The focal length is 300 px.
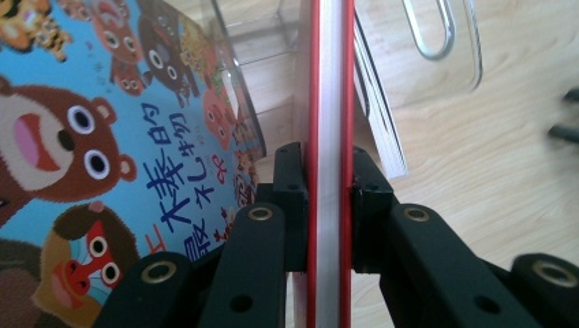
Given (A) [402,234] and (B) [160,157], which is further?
(B) [160,157]

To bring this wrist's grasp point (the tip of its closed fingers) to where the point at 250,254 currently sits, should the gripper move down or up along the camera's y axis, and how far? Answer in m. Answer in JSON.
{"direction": "down", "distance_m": 0.017}

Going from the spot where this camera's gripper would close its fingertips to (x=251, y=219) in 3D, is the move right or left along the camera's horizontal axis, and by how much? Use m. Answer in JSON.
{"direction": "left", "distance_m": 0.019}

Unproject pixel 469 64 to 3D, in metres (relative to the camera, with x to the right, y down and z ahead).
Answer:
(0.130, -0.072, 0.213)

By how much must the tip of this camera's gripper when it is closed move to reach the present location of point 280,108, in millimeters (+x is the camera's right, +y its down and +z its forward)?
(-20, -62, 211)

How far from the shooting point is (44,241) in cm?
9.0

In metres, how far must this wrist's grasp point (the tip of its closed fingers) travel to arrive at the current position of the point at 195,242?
0.094

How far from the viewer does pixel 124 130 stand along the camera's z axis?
0.451ft

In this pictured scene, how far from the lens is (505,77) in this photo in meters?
0.385

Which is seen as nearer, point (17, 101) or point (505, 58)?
point (17, 101)

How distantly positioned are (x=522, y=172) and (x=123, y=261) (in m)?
0.466

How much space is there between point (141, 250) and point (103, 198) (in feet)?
0.090

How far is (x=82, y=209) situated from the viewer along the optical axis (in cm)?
10.5

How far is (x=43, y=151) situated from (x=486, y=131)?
1.441ft

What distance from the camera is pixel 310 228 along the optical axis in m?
0.085

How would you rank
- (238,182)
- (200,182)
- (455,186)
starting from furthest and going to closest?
(455,186) → (238,182) → (200,182)

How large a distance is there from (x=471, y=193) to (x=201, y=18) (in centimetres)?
38.0

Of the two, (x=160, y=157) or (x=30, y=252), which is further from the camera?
(x=160, y=157)

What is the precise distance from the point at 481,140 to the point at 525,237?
0.146m

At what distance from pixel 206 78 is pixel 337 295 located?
222 millimetres

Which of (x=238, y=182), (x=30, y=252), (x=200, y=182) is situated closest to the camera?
(x=30, y=252)

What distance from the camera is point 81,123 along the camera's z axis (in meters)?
0.115

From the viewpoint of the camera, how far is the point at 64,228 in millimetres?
97

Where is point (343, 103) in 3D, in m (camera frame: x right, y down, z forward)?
(0.016, -0.018, 0.089)

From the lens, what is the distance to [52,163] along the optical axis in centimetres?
9.9

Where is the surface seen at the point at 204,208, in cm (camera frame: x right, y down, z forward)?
(-5.4, 2.8, 18.7)

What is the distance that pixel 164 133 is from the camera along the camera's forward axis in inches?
6.65
